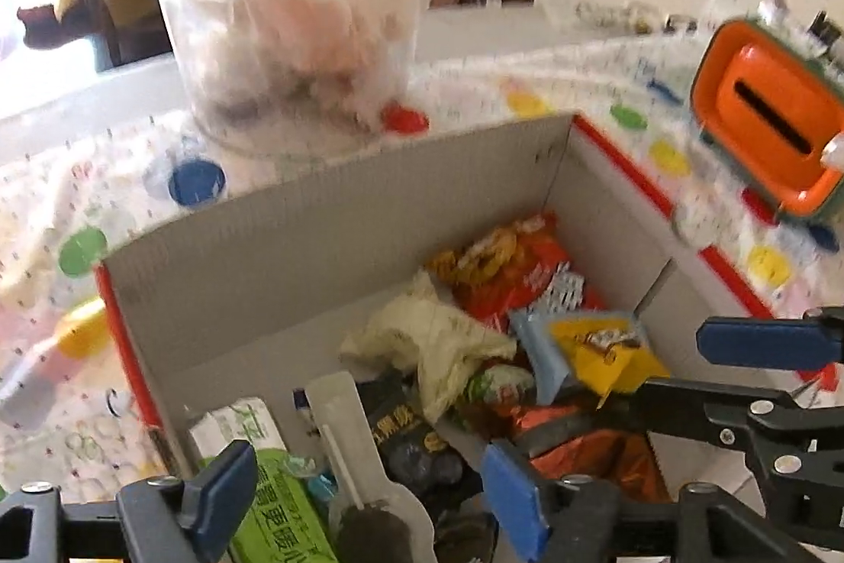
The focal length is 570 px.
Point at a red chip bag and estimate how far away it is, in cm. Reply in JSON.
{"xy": [515, 265], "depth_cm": 32.9}
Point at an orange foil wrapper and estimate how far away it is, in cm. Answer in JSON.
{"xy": [591, 448], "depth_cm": 25.3}
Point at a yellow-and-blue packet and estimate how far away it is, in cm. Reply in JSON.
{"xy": [591, 353], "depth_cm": 27.3}
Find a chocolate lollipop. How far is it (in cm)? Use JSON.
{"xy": [370, 532], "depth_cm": 24.4}
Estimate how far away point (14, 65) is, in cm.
189.4
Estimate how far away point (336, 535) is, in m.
0.26
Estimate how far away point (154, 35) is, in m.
1.72
